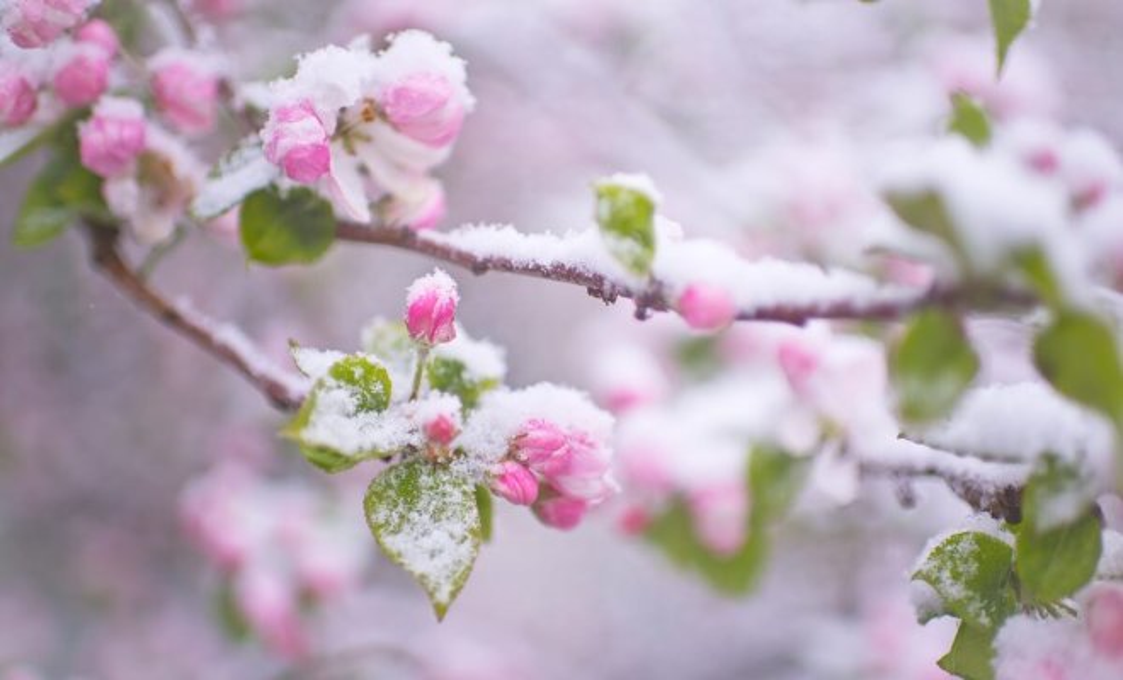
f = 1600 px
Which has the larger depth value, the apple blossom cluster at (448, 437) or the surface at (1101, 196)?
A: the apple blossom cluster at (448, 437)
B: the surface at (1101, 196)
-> B
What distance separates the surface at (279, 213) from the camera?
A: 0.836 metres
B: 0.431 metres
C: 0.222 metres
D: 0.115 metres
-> B
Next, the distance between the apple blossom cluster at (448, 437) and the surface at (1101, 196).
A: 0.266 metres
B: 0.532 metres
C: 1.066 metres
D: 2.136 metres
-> A
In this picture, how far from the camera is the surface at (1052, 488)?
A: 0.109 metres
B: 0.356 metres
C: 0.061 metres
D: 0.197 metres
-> B
